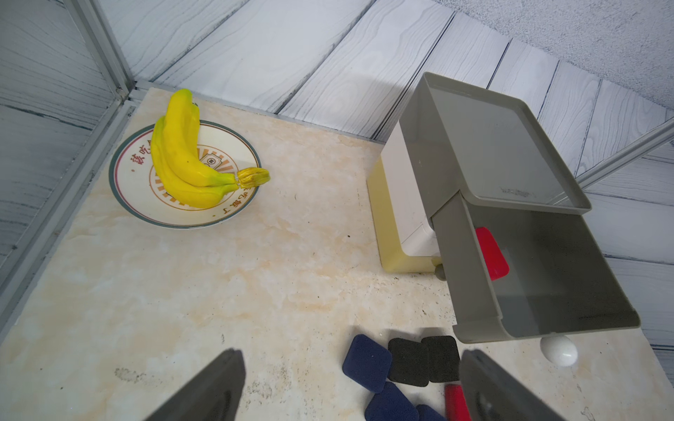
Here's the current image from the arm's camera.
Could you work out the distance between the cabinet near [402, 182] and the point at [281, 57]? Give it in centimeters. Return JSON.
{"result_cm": 30.9}

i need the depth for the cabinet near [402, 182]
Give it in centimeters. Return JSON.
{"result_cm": 36.0}

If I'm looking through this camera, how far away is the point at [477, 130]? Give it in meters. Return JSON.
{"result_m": 0.306}

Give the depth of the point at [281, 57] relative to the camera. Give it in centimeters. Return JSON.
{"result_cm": 42.6}

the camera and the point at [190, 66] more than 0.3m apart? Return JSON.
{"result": true}

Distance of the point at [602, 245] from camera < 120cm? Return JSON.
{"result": true}

